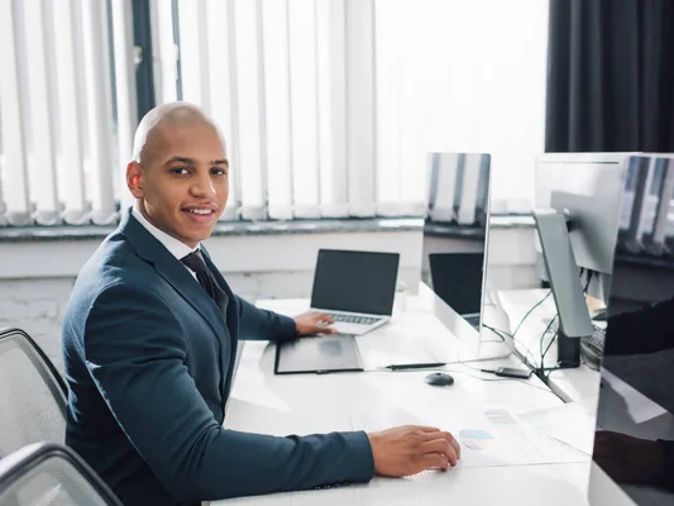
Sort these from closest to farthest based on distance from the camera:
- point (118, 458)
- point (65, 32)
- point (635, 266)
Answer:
point (635, 266) → point (118, 458) → point (65, 32)

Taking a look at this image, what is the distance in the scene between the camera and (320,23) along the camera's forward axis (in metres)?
2.69

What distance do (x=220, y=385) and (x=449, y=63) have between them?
6.05ft

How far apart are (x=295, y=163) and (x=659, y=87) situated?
153 cm

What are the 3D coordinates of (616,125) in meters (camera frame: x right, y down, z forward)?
(1.13, -0.51, 2.72)

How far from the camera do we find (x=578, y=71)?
2645 millimetres

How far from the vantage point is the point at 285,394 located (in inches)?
57.3

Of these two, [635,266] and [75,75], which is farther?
[75,75]

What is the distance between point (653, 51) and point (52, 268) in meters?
2.54

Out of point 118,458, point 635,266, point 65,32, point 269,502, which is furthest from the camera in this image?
point 65,32

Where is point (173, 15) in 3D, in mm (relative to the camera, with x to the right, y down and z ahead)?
(-645, -937, 2675)

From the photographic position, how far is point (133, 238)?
1.23 m

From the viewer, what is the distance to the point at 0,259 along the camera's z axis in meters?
2.64

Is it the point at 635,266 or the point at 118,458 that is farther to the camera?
the point at 118,458

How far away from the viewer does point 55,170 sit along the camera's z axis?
8.77 feet

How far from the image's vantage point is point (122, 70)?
267 centimetres

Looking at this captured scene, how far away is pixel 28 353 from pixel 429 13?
203 centimetres

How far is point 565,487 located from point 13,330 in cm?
103

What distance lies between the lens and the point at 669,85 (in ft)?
9.06

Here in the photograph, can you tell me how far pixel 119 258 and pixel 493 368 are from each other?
905 mm

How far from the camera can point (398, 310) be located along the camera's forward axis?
2.18m

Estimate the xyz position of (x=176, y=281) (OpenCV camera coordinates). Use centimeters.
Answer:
(-29, 5, 122)

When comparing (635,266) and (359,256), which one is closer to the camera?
(635,266)
